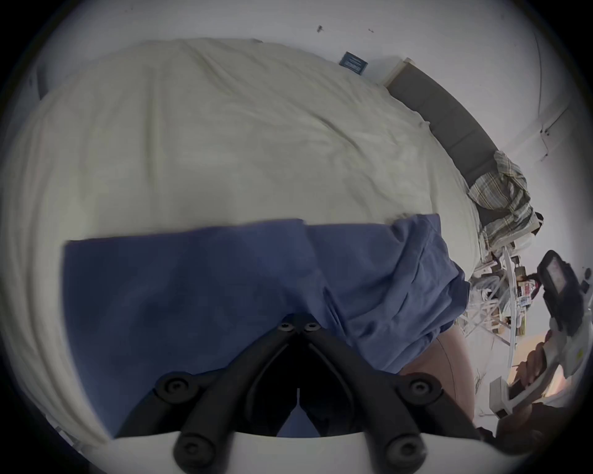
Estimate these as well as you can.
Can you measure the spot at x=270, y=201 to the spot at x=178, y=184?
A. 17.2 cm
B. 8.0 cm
B
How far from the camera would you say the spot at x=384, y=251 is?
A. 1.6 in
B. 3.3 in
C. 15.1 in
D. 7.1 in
D
